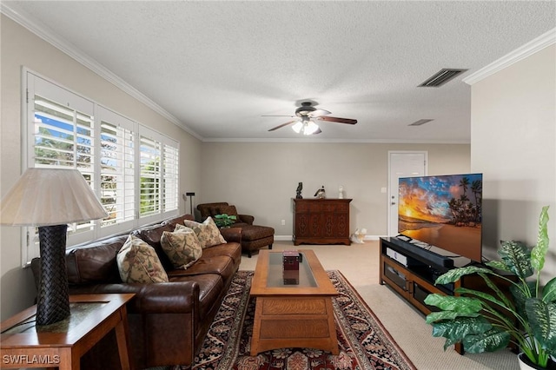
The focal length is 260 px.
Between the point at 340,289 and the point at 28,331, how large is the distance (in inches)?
112

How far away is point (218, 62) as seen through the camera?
227 centimetres

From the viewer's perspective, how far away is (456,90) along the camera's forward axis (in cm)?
296

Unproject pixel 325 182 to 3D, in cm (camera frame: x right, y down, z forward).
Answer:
(112, -5, 606)

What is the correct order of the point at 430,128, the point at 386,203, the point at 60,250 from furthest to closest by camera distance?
1. the point at 386,203
2. the point at 430,128
3. the point at 60,250

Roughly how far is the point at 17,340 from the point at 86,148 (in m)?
1.58

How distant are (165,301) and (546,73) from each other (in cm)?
323

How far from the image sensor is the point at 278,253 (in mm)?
3266

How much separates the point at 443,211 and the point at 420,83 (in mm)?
1379

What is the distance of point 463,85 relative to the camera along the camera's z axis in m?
2.82

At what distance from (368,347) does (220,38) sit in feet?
8.72

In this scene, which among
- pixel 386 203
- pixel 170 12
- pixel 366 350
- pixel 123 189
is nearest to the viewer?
pixel 170 12

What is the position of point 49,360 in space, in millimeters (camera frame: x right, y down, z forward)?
(-988, 759, 1104)

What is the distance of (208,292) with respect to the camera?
6.98ft

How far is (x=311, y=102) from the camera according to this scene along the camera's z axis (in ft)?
11.0

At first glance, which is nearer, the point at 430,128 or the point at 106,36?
the point at 106,36

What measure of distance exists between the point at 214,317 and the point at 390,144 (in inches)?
213

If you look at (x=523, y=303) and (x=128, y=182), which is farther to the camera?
(x=128, y=182)

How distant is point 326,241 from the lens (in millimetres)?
5465

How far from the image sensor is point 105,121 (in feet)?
8.30

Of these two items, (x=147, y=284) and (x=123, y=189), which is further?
(x=123, y=189)

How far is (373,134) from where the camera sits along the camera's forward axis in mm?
5477

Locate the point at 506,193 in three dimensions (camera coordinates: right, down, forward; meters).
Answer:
(2.04, 0.07, 2.29)
